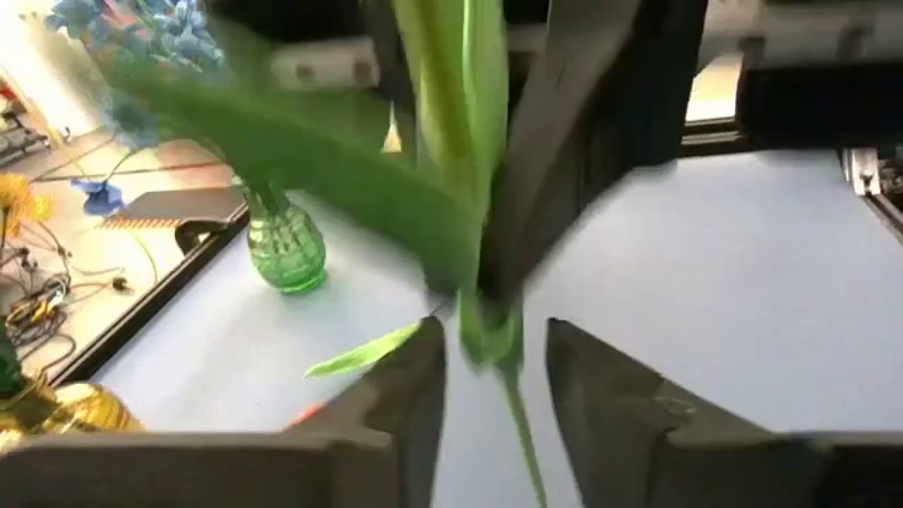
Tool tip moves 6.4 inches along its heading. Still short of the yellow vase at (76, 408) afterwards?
No.

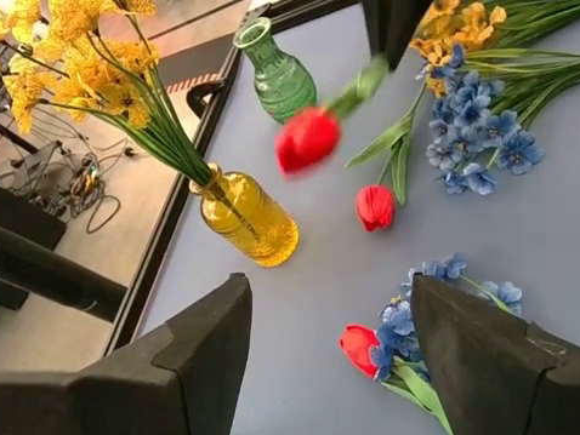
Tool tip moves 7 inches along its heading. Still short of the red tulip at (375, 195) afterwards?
Yes.

